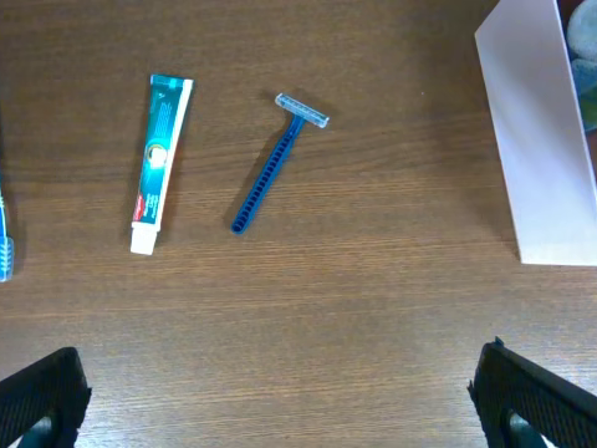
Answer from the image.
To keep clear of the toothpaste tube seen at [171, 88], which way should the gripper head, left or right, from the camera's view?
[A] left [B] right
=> [B] right
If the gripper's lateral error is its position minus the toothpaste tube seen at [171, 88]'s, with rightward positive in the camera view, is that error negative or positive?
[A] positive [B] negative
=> [A] positive
